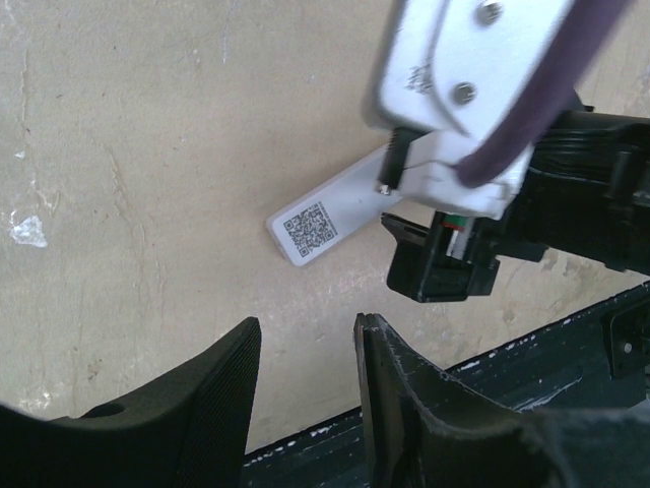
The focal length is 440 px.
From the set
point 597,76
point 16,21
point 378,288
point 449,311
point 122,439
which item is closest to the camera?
point 122,439

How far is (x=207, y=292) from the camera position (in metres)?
0.28

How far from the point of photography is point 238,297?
287 mm

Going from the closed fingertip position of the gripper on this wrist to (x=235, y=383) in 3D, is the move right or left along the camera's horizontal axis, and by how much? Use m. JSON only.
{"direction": "left", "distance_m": 0.017}

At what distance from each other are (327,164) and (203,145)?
82mm

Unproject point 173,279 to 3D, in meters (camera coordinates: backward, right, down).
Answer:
(-0.271, -0.093, 0.022)

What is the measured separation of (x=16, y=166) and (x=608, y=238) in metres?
0.28

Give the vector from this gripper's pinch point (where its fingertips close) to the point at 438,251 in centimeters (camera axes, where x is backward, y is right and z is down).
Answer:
(-1.6, 4.6, -2.3)

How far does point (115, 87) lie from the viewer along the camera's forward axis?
0.813ft

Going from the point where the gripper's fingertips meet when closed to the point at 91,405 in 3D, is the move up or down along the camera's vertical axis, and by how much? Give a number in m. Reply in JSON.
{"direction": "down", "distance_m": 0.071}

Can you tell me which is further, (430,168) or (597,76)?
(597,76)

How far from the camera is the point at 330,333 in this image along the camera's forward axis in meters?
0.32

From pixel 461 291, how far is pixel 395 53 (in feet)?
0.38

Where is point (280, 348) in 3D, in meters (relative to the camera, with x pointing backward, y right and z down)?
(-0.302, -0.030, 0.072)

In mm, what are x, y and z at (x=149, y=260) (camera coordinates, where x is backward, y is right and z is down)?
(-265, -105, 10)

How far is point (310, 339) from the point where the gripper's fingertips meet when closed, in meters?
0.17

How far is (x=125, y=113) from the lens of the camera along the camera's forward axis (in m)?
0.25

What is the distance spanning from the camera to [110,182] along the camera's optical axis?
252mm

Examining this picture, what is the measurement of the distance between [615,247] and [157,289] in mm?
238

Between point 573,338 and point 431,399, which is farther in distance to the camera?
point 573,338

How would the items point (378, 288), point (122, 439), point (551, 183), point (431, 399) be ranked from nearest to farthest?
point (122, 439)
point (431, 399)
point (551, 183)
point (378, 288)

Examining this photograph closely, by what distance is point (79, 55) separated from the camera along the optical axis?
0.24m

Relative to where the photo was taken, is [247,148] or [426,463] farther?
[247,148]

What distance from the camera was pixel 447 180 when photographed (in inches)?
4.01

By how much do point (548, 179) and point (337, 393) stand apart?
0.735 feet

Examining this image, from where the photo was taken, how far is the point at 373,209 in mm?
291

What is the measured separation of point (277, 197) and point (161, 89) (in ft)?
0.30
